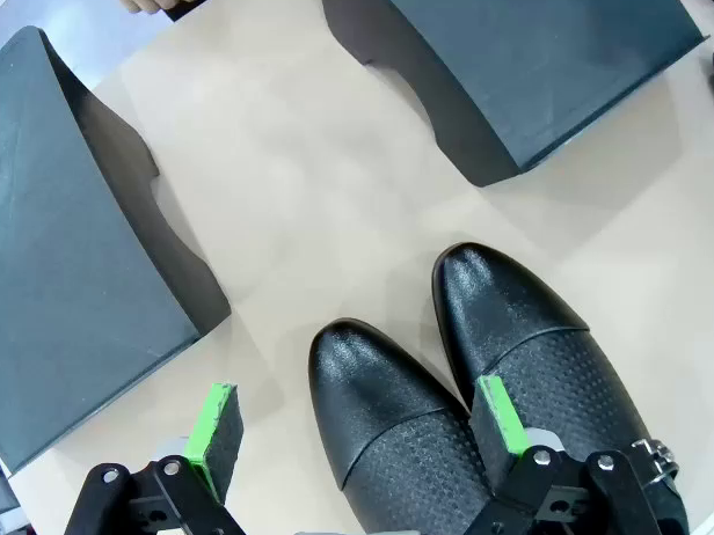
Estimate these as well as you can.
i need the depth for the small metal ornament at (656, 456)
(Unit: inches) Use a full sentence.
The small metal ornament at (656, 456) has a depth from the camera of 6.1 inches.
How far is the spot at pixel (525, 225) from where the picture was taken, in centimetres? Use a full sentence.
Along the camera's viewing axis, the spot at pixel (525, 225) is 25.2 centimetres out.
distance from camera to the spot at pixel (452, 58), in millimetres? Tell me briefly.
The spot at pixel (452, 58) sits 192 millimetres from the camera.
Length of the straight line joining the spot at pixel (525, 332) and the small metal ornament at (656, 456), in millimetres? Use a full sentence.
The vector from the spot at pixel (525, 332) to the small metal ornament at (656, 456) has a length of 98 millimetres.
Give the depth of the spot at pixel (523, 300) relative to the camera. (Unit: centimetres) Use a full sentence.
From where the picture was taken, the spot at pixel (523, 300) is about 20.9 centimetres away.
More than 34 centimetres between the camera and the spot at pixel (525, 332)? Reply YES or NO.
NO
